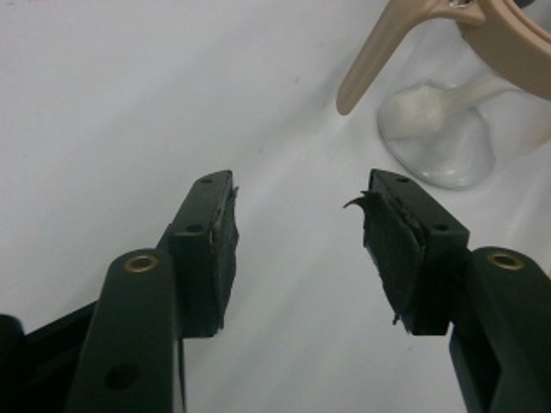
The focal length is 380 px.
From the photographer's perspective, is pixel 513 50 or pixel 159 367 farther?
pixel 513 50

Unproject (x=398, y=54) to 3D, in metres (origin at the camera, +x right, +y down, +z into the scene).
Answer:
(0.082, -0.102, 0.249)

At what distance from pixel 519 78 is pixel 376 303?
110mm

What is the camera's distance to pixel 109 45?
8.18 inches

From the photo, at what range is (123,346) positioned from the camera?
0.183 feet

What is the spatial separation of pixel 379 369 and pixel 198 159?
131mm

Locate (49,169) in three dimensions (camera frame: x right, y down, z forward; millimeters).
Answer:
(-106, -17, 174)

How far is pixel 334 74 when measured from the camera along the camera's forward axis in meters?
0.23

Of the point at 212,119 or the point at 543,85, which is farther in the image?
the point at 212,119

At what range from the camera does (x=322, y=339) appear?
6.54 inches

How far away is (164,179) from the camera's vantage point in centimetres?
18.2

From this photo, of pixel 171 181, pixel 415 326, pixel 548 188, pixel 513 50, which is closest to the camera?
pixel 415 326

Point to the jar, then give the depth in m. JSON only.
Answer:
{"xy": [462, 121], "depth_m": 0.233}

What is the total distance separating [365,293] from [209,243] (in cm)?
12.1

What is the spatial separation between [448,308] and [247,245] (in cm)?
10.9

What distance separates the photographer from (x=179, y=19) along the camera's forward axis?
0.23 m

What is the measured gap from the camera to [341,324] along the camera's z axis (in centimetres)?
17.0

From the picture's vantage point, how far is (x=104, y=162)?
18.0cm
